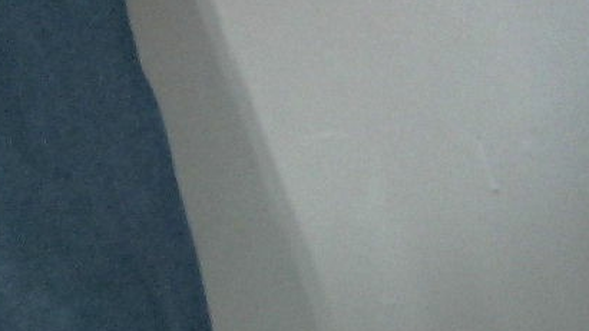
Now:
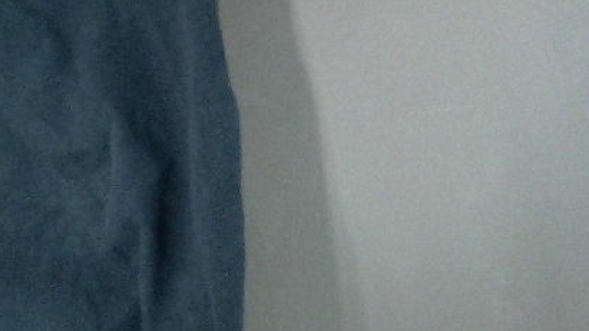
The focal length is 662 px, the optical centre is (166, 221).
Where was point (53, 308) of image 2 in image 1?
out of view
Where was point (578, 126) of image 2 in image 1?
[455, 151]
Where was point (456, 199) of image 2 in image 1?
[340, 221]
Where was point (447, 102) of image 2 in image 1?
[332, 127]
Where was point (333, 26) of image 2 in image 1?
[224, 53]
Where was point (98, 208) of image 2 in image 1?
out of view
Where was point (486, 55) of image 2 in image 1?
[369, 82]
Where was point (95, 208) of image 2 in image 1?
out of view
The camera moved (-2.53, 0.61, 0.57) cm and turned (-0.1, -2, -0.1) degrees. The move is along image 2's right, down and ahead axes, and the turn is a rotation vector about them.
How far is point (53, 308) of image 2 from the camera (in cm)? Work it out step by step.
In image 1: out of view, so can't triangulate
Depth: about 19.9 cm
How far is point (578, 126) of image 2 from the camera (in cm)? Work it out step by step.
In image 1: (455, 151)
Lens distortion: small
With the camera's turn undone = (455, 151) rotated by (0.1, 2, 0.1) degrees = (483, 149)
Parallax in x = 483 - 578 = -95 px
Pixels from centre = 483 - 166 = 317 px
Depth = (focal length * move right - pixels from centre * move ahead) / parallax = (662 * (-2.53) - 317 * 0.57) / (-95) = (-1674.86 - 180.69) / (-95) = -1855.55 / (-95) = 19.5 cm
